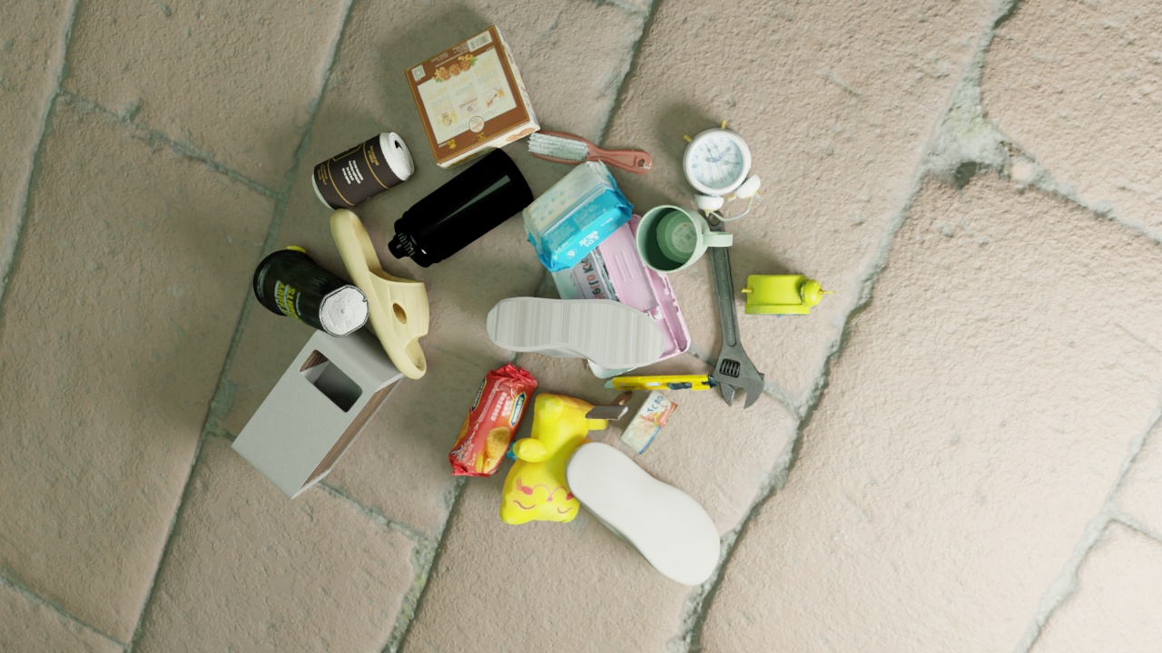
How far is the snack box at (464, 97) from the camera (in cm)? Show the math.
Edges: (449, 48), (491, 150)
Actual size across the view ≈ 14.8 cm
Apparent size = √((491 - 449)² + (150 - 48)²) = 110 px
Focal length ≈ 830 px
Depth = focal length · actual size / apparent size = 830 · 14.8 / 110 = 111.7 cm
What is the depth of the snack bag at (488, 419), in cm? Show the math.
Edges: (517, 366), (467, 476)
Actual size across the view ≈ 17.2 cm
Apparent size = √((517 - 467)² + (476 - 366)²) = 121 px
Depth = focal length · actual size / apparent size = 830 · 17.2 / 121 = 118.0 cm
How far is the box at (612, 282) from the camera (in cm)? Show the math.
Edges: (620, 227), (674, 357)
Actual size across the view ≈ 19.4 cm
Apparent size = √((674 - 620)² + (357 - 227)²) = 141 px
Depth = focal length · actual size / apparent size = 830 · 19.4 / 141 = 114.2 cm
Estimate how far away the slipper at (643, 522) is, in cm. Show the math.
Edges: (576, 449), (714, 570)
Actual size across the view ≈ 25.7 cm
Apparent size = √((714 - 576)² + (570 - 449)²) = 184 px
Depth = focal length · actual size / apparent size = 830 · 25.7 / 184 = 115.9 cm
